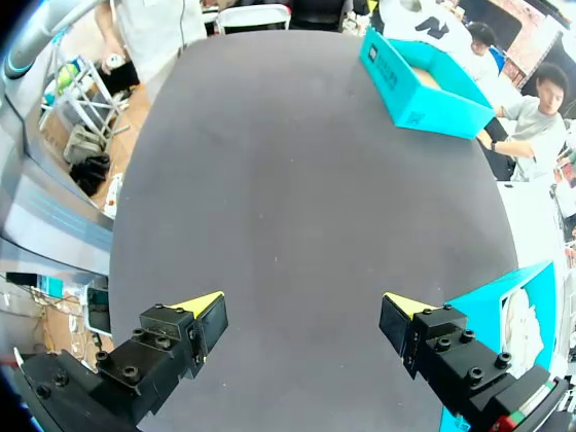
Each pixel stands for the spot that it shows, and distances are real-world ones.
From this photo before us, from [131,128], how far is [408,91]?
2061mm

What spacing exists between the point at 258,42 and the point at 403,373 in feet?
3.31

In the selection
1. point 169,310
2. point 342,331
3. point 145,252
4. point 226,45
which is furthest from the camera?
point 226,45

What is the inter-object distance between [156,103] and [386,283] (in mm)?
713

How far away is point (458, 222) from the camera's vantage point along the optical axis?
361 mm

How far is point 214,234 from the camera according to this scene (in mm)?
349

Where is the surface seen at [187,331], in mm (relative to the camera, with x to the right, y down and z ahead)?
(-40, 44, 69)

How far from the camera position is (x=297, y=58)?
54.6cm

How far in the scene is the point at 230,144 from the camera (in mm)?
415

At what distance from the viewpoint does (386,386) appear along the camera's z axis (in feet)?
0.84

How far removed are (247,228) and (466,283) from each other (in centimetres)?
44.6

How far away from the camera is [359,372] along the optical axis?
269mm

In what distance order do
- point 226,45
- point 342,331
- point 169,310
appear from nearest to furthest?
point 169,310
point 342,331
point 226,45

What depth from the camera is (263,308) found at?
30.9 cm

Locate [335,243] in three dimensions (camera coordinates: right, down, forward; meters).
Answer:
(0.078, 0.045, 0.346)

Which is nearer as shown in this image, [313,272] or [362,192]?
[313,272]

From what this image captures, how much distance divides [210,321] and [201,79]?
65.1cm

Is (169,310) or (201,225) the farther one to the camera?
(201,225)

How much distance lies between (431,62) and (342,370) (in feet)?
3.21

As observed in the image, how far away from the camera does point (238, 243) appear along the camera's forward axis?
0.34 meters

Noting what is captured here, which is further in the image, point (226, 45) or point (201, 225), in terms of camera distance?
point (226, 45)

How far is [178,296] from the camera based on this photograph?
31.0 cm

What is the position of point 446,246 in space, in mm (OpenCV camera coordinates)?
(314, 60, 343)
